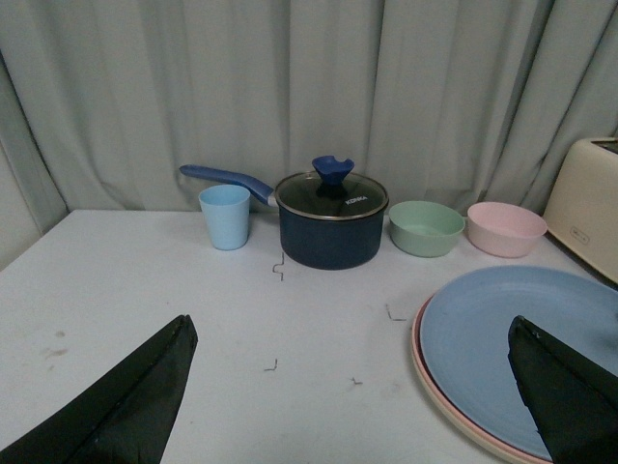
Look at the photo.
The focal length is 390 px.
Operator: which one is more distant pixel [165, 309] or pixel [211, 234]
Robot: Pixel [211, 234]
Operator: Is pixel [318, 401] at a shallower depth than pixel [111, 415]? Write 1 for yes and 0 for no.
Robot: 0
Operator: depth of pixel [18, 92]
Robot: 56.6 centimeters
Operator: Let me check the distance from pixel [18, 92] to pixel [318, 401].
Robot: 60.8 centimeters
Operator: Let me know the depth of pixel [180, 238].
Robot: 62.6 centimeters
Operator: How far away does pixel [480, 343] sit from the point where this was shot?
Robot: 42.4 centimeters
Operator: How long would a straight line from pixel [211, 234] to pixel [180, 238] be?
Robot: 7.4 centimeters
